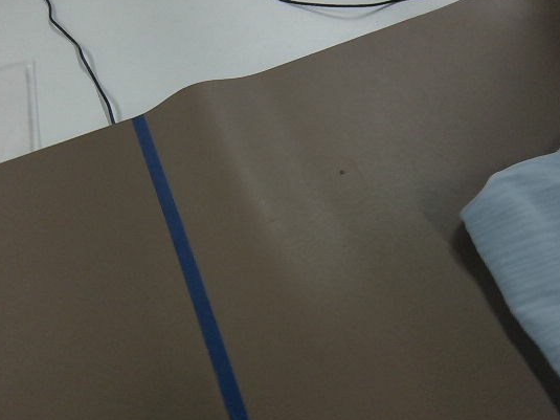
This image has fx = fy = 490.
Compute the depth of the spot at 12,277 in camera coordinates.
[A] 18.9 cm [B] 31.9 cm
[B] 31.9 cm

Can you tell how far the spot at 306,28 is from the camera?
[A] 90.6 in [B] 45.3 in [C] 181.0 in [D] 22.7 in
[D] 22.7 in

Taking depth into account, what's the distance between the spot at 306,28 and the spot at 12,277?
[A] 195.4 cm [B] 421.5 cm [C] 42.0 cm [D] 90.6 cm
[C] 42.0 cm

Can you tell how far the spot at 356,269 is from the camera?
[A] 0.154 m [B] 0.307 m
[B] 0.307 m

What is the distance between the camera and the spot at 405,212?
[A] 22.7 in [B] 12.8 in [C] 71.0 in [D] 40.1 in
[B] 12.8 in

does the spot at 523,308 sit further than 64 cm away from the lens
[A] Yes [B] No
[B] No

